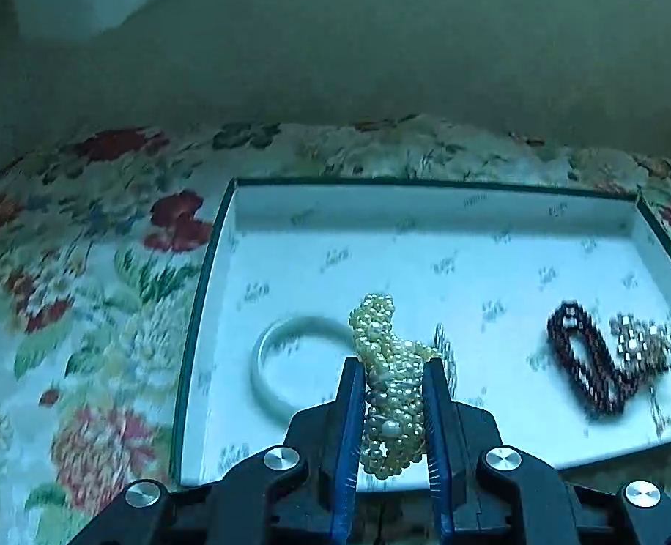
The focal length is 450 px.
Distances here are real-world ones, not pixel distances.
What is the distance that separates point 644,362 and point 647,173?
329 millimetres

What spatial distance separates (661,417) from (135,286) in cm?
35.3

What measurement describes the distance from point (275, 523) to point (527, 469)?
43mm

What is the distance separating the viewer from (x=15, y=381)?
0.231 meters

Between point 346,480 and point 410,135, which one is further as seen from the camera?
point 410,135

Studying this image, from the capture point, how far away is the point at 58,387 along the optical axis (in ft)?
0.760

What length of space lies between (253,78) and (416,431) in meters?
0.463

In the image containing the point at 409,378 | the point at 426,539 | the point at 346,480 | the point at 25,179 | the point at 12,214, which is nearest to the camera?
the point at 346,480

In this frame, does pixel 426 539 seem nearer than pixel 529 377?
Yes

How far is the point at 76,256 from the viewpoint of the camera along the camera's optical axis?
305 mm

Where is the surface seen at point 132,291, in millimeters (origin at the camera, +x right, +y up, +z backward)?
(-138, -13, -284)

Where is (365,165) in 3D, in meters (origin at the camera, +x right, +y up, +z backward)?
(0.026, 0.094, -0.390)

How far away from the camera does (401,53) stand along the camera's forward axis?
46.8cm

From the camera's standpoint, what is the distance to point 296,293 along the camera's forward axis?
284 millimetres

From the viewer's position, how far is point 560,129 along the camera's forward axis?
533 mm

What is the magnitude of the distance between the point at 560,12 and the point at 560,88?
10.5 cm

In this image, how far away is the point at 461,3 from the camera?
422 millimetres

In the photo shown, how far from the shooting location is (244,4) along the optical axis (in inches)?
16.48

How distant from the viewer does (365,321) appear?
0.441 feet

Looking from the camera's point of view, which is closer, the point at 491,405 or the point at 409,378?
the point at 409,378

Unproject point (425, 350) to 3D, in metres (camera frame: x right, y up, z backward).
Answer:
(0.027, -0.023, -0.131)

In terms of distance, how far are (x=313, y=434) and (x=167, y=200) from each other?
1.112ft

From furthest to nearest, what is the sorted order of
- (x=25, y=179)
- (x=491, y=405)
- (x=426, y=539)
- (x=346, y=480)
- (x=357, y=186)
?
(x=25, y=179) > (x=357, y=186) > (x=491, y=405) > (x=426, y=539) > (x=346, y=480)
